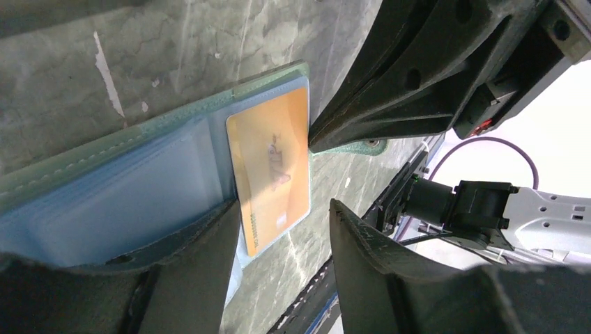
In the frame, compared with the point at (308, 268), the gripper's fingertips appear higher.
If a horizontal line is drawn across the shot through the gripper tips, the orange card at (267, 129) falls above it.
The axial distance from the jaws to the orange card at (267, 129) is 3 cm.
